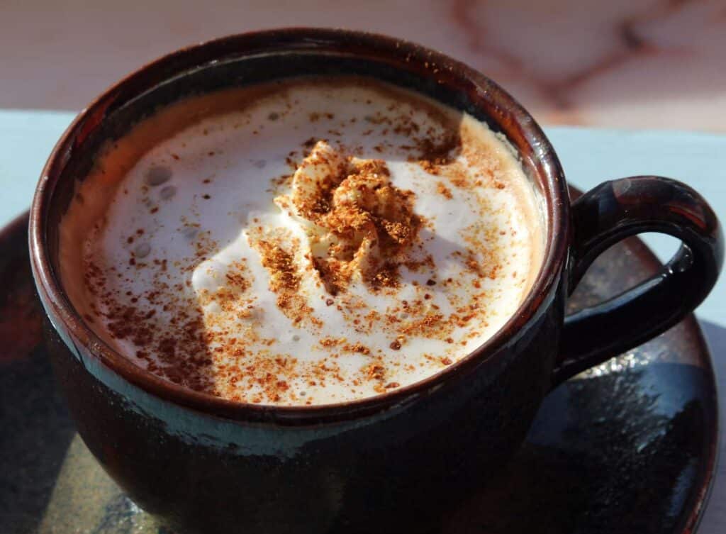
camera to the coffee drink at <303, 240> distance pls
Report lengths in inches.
11.1 inches

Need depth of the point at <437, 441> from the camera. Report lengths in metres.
0.249 metres

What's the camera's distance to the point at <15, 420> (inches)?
11.7 inches

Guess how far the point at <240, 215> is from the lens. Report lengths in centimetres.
28.9 centimetres

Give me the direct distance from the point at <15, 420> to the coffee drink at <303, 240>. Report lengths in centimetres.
6.6 centimetres

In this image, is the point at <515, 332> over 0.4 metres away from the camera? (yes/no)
no

